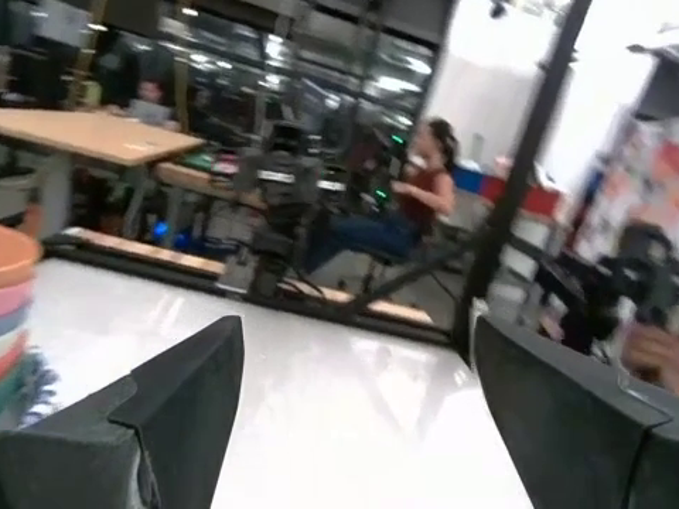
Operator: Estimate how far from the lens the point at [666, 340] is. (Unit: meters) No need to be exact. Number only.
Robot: 0.57
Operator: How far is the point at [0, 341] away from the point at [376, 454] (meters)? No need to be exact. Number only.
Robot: 0.39
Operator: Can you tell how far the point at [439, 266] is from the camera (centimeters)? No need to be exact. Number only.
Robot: 84
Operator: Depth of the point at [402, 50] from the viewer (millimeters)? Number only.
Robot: 4061
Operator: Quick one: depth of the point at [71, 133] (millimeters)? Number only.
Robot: 2020
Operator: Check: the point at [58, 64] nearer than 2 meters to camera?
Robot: nope
